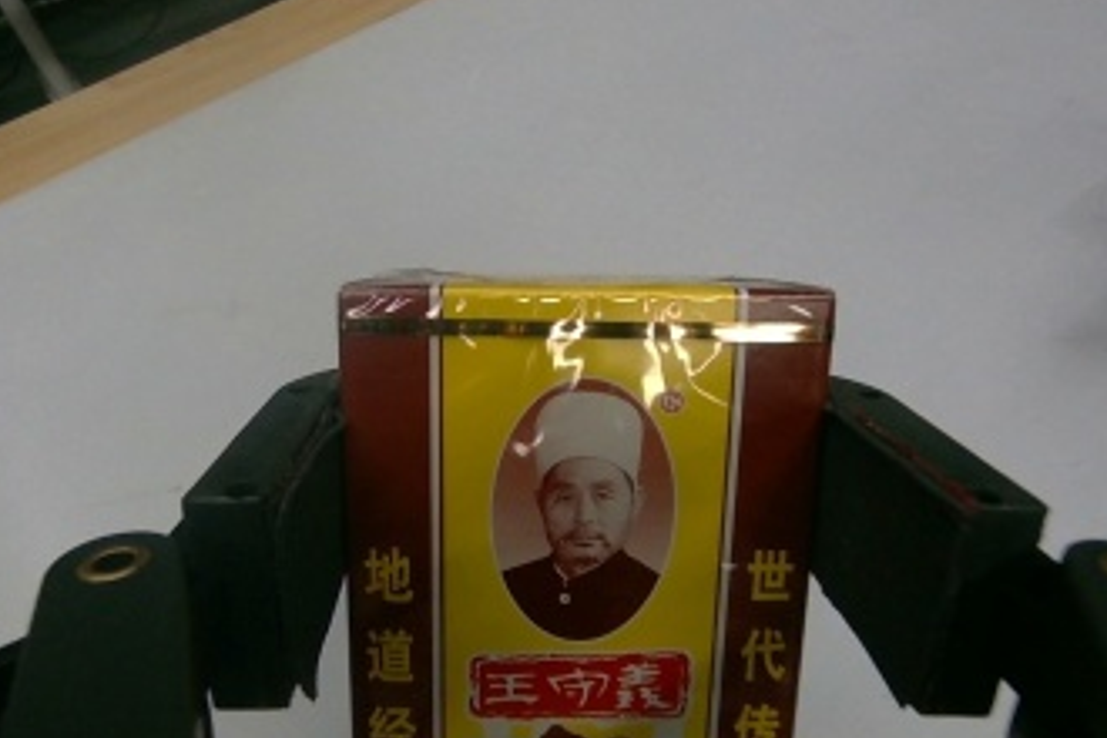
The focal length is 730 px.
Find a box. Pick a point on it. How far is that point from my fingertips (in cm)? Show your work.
Where the fingertips would meet: pixel (565, 427), depth ≈ 11.4 cm
Box: pixel (585, 414), depth ≈ 8.3 cm
Ahead = object depth - fingertip depth = 8.3 - 11.4 = -3.1 cm
Right of the fingertips ≈ 0.0 cm
Down from the fingertips ≈ -0.4 cm
Distance = √(ahead² + right² + down²) = √((-3.1)² + 0.0² + (-0.4)²) = 3.1 cm
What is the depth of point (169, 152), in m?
0.318
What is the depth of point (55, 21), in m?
1.520
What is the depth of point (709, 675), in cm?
8.7
